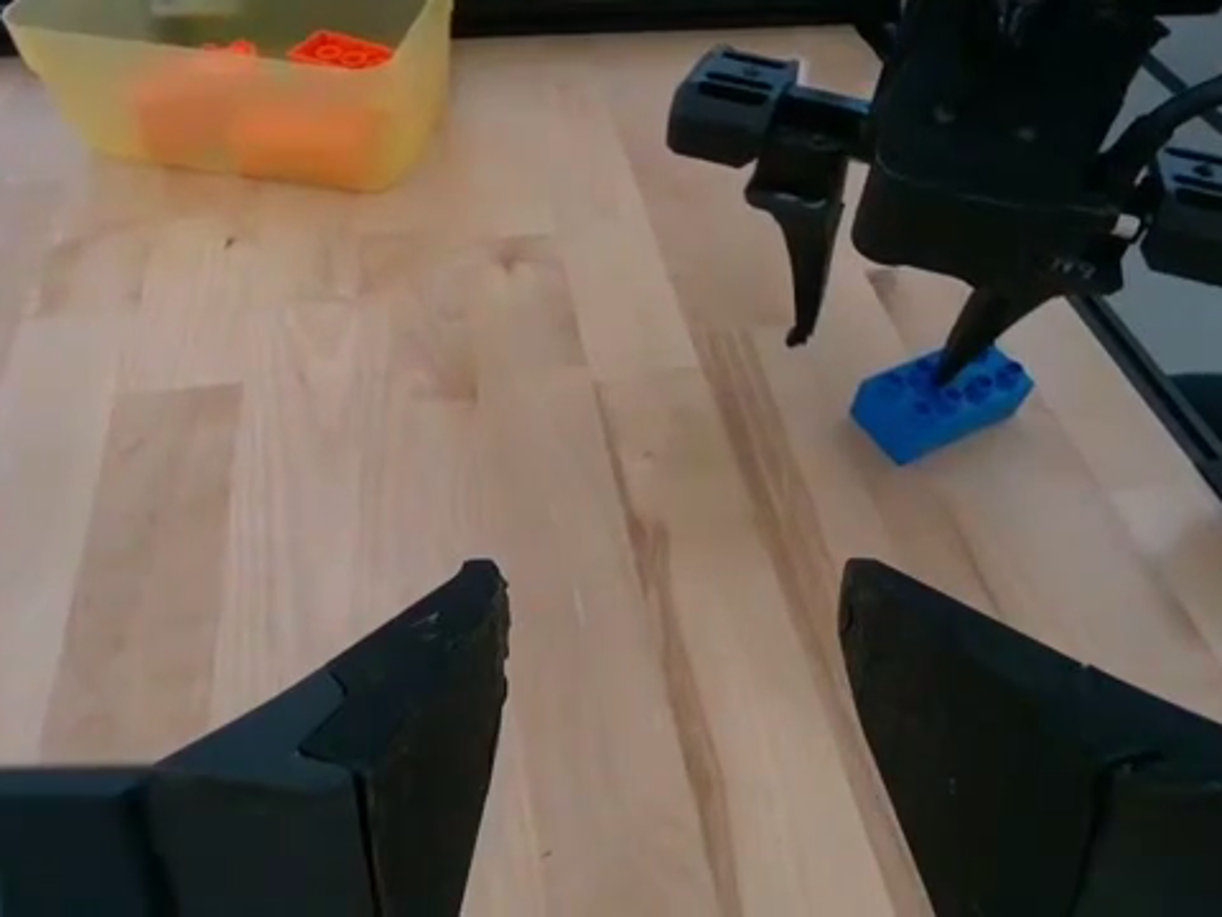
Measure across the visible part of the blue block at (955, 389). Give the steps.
Physical span ≈ 6.7 cm
Opposite edges: (867, 430), (1018, 361)
Span in pixels = sqrt((1018 - 867)^2 + (430 - 361)^2) = 166 px
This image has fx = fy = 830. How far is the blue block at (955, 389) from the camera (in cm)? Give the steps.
Distance from the camera = focal length * physical span / span in pixels = 830 * 6.7 / 166 = 33.5 cm
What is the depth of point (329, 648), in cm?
26.1
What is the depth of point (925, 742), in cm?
8.3
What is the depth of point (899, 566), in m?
0.290
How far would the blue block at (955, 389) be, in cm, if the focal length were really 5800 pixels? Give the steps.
Distance from the camera = focal length * physical span / span in pixels = 5800 * 6.7 / 166 = 234.1 cm
